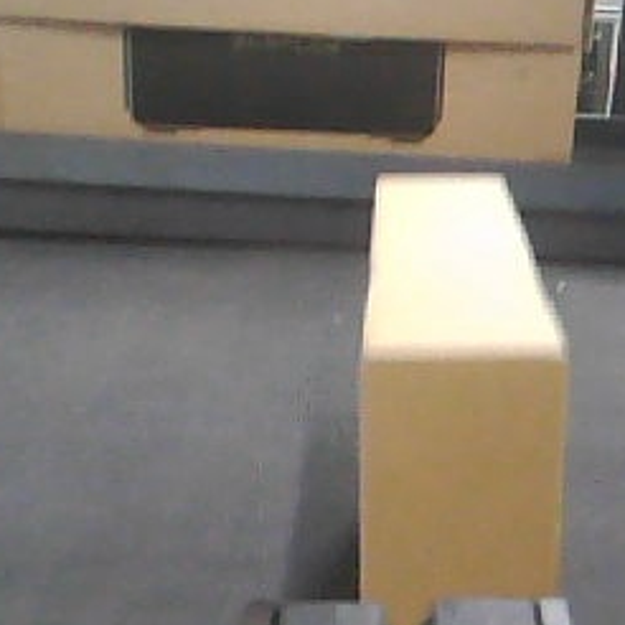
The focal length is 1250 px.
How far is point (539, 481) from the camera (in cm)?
33.6
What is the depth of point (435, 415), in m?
0.329
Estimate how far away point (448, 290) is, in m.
0.380
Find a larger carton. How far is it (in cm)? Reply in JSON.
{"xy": [273, 1], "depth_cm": 96.2}
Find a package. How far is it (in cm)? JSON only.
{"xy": [463, 410], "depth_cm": 32.9}
